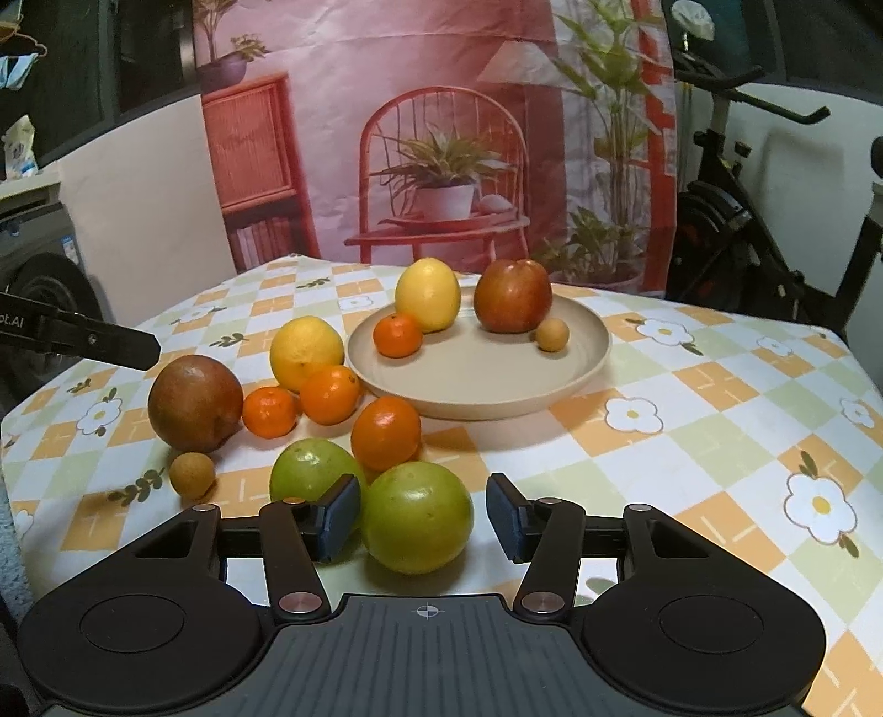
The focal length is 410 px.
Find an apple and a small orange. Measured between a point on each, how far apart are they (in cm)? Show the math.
Apple: at (513, 292), depth ≈ 31.1 cm
Small orange: at (332, 391), depth ≈ 24.9 cm
Offset in the image plane ≈ 14.7 cm
Depth offset = 31.1 - 24.9 = 6.2 cm
Distance = sqrt(offset in the image plane^2 + depth offset^2) = sqrt(14.7^2 + 6.2^2) = 16.0 cm
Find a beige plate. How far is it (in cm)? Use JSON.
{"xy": [467, 372], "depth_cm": 29.7}
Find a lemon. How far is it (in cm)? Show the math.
Location: (304, 344)
Edges: (271, 370), (335, 330)
Size in pixels = sqrt((335 - 271)^2 + (370 - 330)^2) = 75 px
Actual size ≈ 5.3 cm
Distance = focal length * actual size / size in pixels = 410 * 5.3 / 75 = 29.0 cm
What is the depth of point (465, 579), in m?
0.16
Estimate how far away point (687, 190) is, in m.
1.00
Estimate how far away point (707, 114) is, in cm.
84.4
